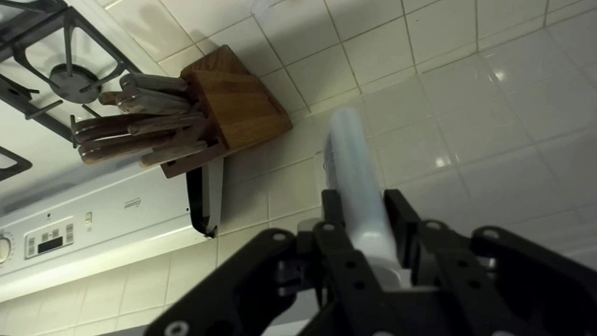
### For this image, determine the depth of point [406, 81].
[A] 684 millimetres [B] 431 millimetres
A

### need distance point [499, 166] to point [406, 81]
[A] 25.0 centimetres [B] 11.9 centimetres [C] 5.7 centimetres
A

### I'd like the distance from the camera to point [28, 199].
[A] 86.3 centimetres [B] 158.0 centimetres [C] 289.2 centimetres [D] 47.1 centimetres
A

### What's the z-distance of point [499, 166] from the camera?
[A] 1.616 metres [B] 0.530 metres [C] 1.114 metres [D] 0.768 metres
B

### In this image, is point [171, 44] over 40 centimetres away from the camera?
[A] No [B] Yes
B

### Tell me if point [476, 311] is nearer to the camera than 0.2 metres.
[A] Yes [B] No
A

